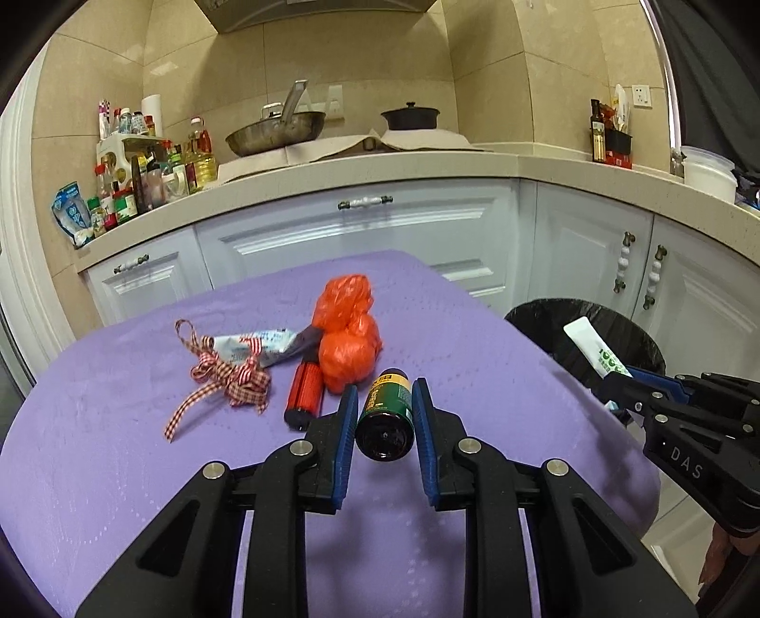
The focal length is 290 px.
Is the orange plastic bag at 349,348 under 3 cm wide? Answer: no
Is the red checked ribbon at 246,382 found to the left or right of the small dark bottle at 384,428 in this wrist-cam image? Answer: left
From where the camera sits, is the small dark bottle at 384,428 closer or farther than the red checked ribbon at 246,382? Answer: closer
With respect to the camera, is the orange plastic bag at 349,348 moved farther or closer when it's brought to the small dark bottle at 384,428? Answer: closer
